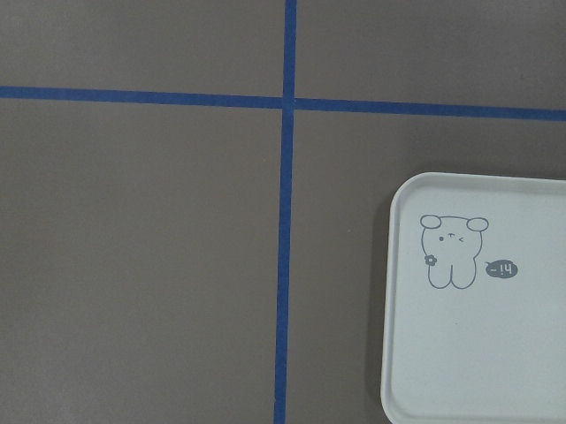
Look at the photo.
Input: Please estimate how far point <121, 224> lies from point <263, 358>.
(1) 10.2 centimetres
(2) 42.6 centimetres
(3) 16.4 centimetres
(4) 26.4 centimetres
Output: 3
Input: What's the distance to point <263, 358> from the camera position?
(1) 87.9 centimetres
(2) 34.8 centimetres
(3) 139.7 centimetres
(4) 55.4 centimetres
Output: 2
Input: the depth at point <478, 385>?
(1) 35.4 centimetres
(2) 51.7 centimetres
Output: 1
